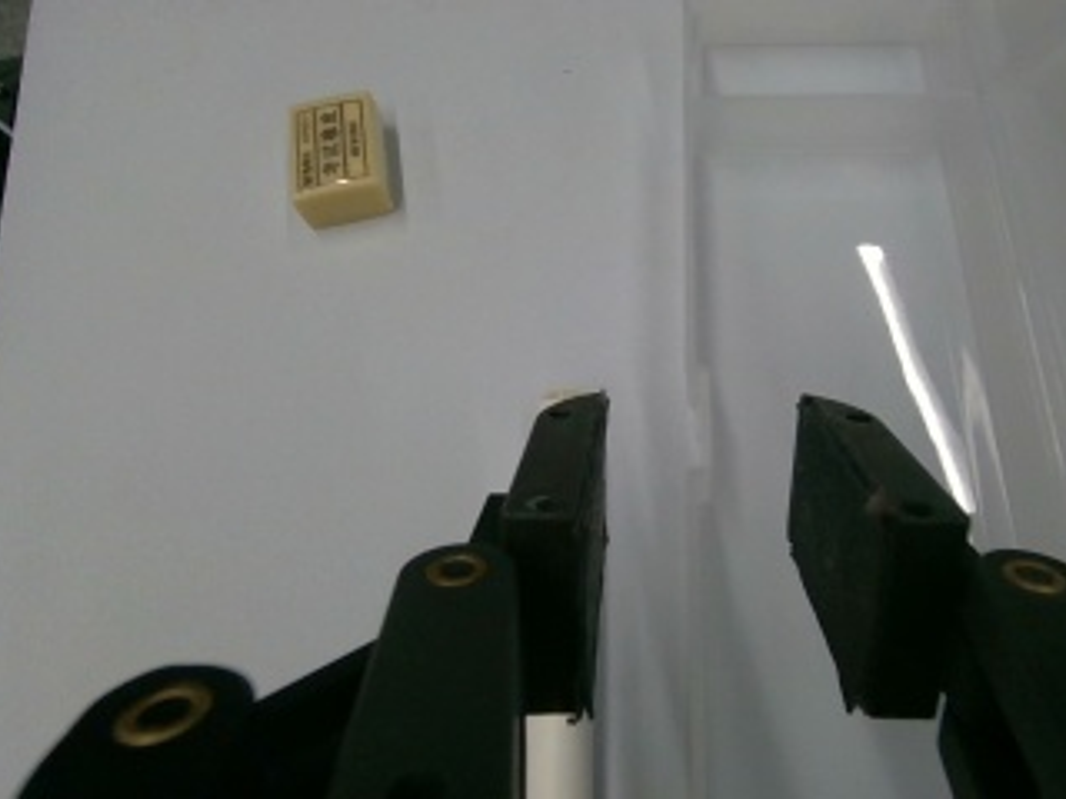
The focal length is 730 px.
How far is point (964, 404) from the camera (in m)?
0.163
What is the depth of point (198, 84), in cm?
21.6
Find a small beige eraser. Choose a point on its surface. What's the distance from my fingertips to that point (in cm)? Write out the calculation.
Where the fingertips would meet: at (686, 441), depth ≈ 11.2 cm
Small beige eraser: at (338, 158), depth ≈ 18.5 cm
Ahead = object depth - fingertip depth = 18.5 - 11.2 = 7.3 cm
Right of the fingertips ≈ -8.3 cm
Down from the fingertips ≈ -6.8 cm
Distance = sqrt(ahead^2 + right^2 + down^2) = sqrt(7.3^2 + (-8.3)^2 + (-6.8)^2) = 13.0 cm
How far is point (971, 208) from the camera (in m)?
0.184
